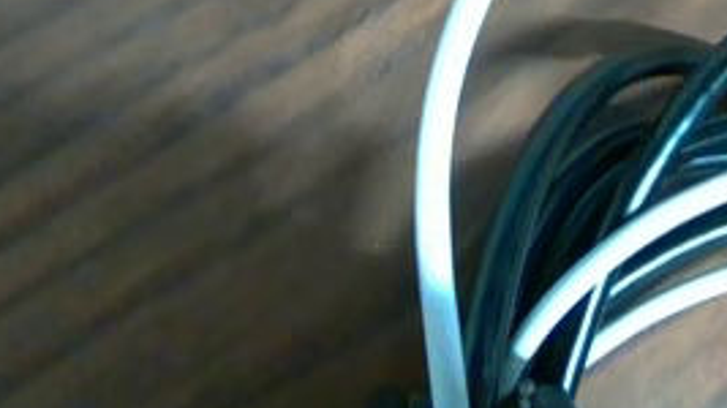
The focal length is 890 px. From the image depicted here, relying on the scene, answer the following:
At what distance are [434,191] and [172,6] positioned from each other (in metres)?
0.04

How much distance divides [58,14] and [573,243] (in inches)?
2.66

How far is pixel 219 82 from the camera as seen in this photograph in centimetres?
11.0

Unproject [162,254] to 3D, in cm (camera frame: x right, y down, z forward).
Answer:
(-2.3, 0.6, 10.6)

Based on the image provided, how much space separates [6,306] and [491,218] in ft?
0.18

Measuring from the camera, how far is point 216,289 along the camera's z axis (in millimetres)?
106

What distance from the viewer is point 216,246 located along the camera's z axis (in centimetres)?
10.7

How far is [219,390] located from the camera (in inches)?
4.09

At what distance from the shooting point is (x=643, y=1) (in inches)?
4.64

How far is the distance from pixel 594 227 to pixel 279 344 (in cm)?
3.9

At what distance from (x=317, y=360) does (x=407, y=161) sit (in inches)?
1.03

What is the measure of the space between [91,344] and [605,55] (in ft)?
0.24

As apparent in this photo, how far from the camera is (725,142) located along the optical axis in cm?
10.6

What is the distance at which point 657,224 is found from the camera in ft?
0.32

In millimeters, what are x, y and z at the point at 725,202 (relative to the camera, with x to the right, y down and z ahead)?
(43, 0, 102)

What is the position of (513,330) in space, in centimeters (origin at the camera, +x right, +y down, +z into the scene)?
(1.7, 1.4, 9.8)

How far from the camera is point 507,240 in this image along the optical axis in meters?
0.10

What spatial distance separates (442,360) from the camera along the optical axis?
3.63 inches
